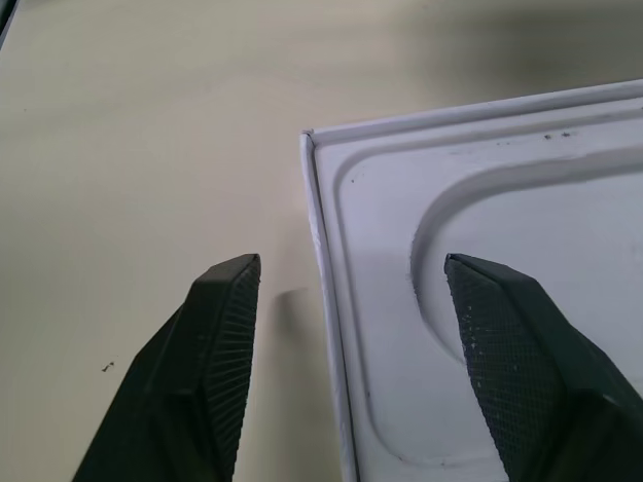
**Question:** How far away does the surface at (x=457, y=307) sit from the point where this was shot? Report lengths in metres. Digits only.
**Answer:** 0.09

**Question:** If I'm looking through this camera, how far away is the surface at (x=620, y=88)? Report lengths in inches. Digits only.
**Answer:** 5

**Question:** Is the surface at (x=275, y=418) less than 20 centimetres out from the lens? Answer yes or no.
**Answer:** Yes.

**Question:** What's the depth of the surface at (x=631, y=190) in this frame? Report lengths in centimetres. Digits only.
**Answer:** 12

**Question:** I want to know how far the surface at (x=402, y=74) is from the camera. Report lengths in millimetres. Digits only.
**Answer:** 147

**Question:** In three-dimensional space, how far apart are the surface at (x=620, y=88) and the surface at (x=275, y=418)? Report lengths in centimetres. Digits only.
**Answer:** 14

